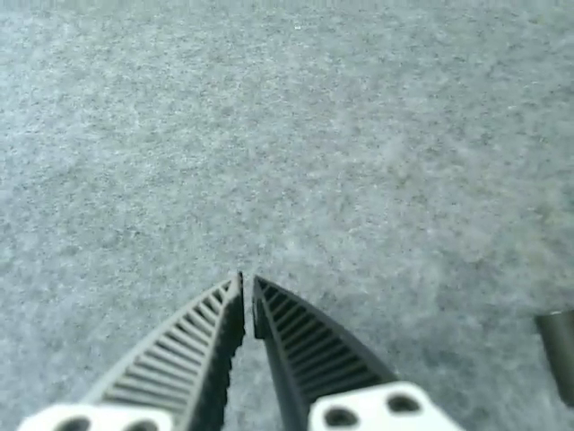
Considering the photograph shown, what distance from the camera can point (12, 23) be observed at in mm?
269

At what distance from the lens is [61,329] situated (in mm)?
172

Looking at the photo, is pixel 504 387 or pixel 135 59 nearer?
pixel 504 387

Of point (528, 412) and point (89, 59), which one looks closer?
point (528, 412)

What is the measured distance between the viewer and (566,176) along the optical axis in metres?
0.190

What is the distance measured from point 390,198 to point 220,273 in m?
0.086

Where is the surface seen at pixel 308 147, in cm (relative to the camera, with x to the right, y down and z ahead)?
(1.1, -3.6, 20.7)

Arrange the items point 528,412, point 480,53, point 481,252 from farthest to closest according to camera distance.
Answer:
point 480,53
point 481,252
point 528,412

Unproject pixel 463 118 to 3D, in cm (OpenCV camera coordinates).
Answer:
(9.1, -5.1, 20.8)

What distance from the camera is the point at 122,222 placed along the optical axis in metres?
0.193

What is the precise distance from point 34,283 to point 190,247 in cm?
7.1

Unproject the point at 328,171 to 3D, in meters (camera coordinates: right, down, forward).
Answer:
(0.021, -0.023, 0.199)

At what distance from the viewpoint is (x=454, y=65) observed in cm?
22.3

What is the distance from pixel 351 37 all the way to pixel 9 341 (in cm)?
23.2

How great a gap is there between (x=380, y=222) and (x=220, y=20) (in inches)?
6.57

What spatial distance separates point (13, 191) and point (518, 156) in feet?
0.826

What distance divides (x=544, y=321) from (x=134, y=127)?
21.4 centimetres

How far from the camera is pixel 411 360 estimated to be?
15.7 centimetres

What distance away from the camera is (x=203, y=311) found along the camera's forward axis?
0.106m

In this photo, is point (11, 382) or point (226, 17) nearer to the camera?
point (11, 382)

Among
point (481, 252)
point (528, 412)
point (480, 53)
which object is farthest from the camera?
point (480, 53)

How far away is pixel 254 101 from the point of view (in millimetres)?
223

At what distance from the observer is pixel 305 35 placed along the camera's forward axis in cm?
24.3
